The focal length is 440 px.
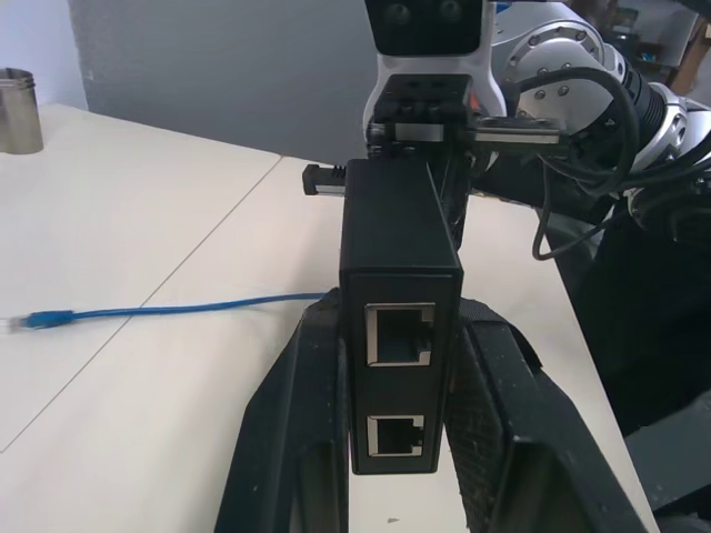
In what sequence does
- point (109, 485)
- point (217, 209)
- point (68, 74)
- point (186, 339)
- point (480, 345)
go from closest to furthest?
point (480, 345) → point (109, 485) → point (186, 339) → point (217, 209) → point (68, 74)

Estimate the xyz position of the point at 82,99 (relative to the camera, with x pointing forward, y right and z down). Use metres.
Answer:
(0.762, -0.481, -0.299)

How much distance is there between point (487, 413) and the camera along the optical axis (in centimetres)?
6.3

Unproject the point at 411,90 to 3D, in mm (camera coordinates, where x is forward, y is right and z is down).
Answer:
(163, 21, -67)

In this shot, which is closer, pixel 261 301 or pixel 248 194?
pixel 261 301

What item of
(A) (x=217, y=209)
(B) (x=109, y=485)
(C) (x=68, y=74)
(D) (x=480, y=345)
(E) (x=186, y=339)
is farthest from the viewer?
(C) (x=68, y=74)

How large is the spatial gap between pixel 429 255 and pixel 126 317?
0.33 metres

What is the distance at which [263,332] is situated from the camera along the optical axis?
0.35m

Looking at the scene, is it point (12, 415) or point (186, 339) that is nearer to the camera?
point (12, 415)

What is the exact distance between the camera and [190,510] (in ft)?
0.76

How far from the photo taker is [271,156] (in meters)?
0.66

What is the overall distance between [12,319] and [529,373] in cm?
37.6

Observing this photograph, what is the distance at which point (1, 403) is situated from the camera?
0.26m

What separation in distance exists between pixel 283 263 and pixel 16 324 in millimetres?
217

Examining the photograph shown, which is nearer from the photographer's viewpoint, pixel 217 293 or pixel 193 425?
pixel 193 425

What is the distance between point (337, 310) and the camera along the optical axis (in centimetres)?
8.5

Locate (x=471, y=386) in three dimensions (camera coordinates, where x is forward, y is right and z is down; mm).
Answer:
(69, 18, 19)

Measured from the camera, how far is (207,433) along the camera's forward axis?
27.0 centimetres

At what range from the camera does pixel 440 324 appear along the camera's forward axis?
0.245ft

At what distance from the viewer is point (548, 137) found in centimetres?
15.7

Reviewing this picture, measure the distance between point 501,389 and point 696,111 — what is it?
319 millimetres

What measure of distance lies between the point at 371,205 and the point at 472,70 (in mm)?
106

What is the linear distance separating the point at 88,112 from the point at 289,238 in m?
0.49
